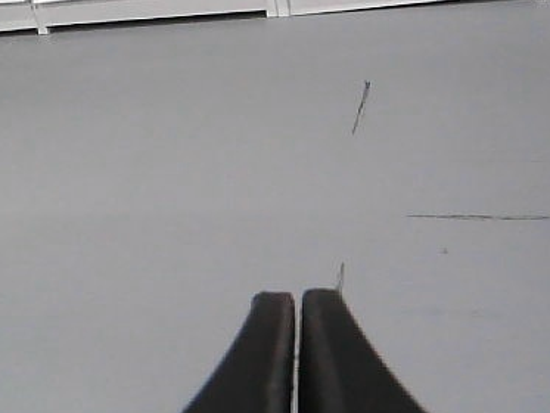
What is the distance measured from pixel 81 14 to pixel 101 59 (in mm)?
321

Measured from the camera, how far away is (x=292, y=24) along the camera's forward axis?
2.546 metres

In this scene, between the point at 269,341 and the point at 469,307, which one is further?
the point at 469,307

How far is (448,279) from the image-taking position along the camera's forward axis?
1423 mm

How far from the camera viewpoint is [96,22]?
2815mm

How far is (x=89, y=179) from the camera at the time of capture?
75.73 inches

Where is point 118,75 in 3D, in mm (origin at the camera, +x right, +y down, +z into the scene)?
(-521, -435, 2419)

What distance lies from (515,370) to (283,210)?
0.649 metres

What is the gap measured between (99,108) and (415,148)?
1.004 m

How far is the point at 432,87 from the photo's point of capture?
2036 mm

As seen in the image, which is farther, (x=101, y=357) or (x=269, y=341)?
(x=101, y=357)

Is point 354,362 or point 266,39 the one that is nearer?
point 354,362

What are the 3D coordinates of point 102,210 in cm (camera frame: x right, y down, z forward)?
(-42.2, 0.9, 179.6)

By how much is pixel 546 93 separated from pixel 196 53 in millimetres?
1153

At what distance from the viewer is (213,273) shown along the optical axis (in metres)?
1.544

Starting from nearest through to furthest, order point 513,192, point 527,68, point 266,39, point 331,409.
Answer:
point 331,409 → point 513,192 → point 527,68 → point 266,39

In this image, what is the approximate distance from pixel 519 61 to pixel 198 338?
1283 millimetres

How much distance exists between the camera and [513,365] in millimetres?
1239

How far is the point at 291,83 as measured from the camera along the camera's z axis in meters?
2.183

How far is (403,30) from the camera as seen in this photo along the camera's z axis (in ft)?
7.762

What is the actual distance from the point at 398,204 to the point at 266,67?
855mm

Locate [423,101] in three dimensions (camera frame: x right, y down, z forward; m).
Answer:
(0.410, -0.290, 1.984)

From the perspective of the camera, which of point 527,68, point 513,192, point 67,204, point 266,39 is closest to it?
point 513,192
